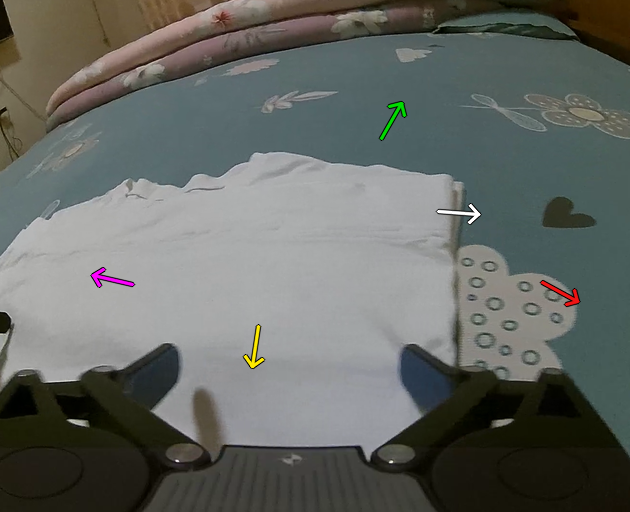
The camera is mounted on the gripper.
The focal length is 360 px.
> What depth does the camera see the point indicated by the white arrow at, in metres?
0.225 meters
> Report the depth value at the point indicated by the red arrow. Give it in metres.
0.157 meters
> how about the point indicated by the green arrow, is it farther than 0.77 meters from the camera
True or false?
false
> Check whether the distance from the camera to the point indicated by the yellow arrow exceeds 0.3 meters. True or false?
false
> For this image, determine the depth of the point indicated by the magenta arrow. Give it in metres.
0.248 meters
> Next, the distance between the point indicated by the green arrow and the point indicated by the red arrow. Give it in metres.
0.322 meters
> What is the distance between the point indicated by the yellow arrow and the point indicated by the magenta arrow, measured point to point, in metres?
0.173 meters
